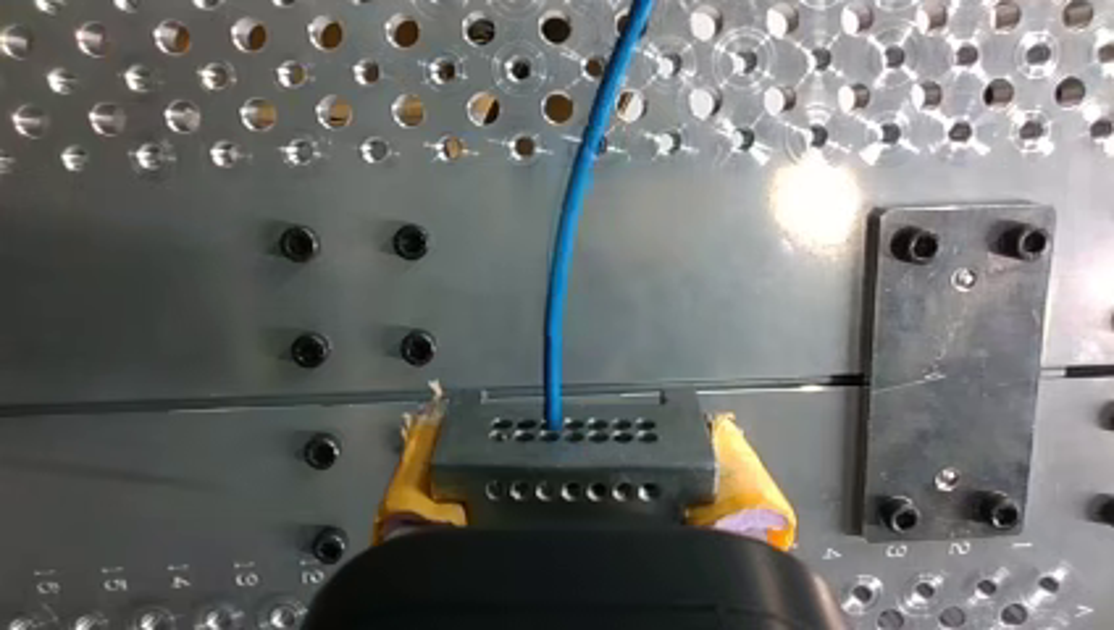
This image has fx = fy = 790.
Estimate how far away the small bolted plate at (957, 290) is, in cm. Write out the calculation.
Actual size ≈ 10.0 cm
Edges: (950, 536), (961, 206)
Size in the image = √((961 − 950)² + (536 − 206)²) = 330 px
Distance = focal length × actual size ÷ size in the image = 790 × 10.0 ÷ 330 = 23.9 cm
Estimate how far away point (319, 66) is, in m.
0.210
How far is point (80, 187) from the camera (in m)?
0.215
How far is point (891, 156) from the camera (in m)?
0.220
